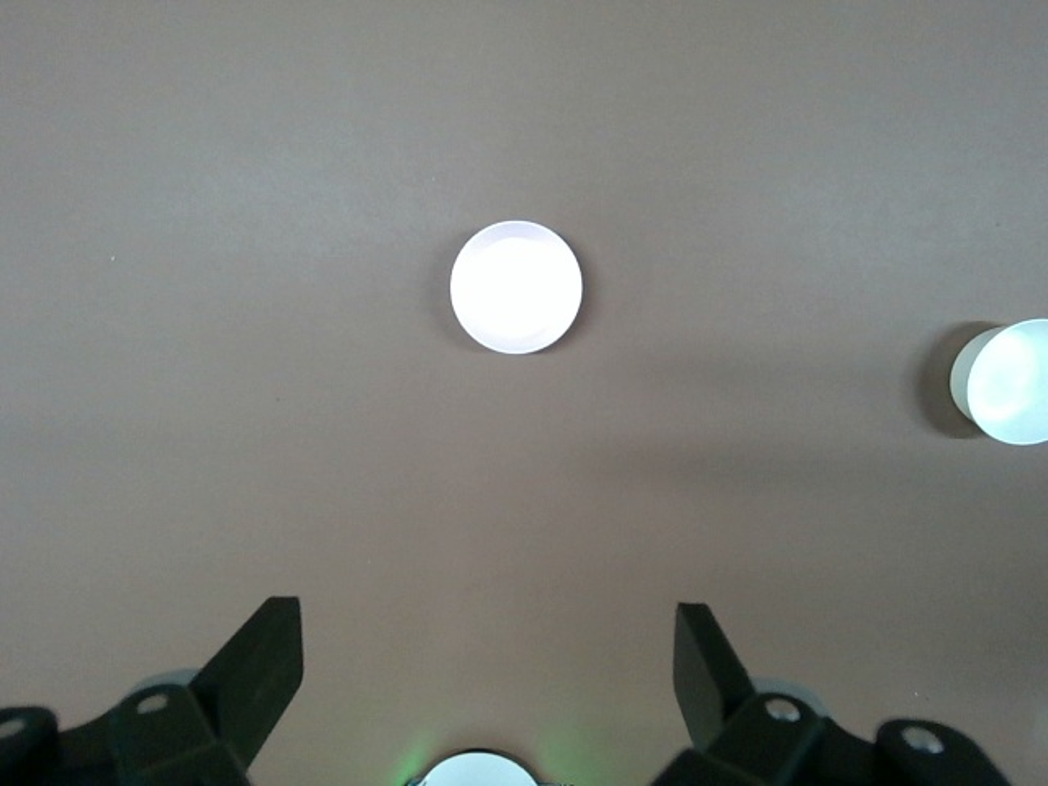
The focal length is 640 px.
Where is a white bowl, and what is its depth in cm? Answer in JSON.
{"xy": [1006, 382], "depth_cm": 58.6}
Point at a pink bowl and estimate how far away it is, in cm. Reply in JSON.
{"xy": [516, 289], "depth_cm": 61.4}
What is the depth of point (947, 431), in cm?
63.6
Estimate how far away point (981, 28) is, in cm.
56.6
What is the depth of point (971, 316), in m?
0.614
